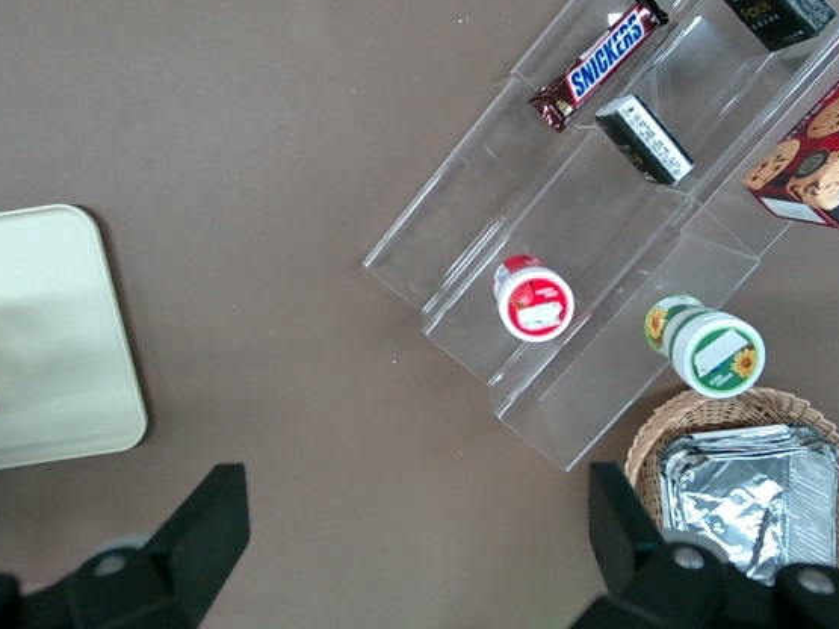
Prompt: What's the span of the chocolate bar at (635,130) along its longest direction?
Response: 7.7 centimeters

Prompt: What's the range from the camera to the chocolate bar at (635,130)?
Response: 42.5 centimeters

